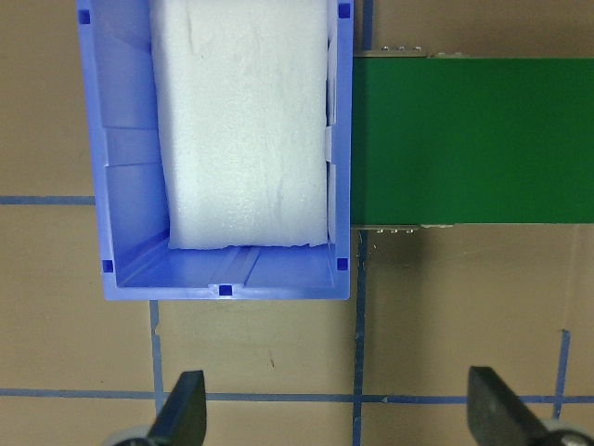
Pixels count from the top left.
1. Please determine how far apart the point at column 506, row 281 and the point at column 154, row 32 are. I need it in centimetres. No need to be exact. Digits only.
45
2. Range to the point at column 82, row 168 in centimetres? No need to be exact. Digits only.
46
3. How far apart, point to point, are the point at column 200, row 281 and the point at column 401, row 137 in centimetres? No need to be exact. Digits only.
22
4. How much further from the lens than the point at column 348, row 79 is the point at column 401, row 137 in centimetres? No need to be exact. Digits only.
6
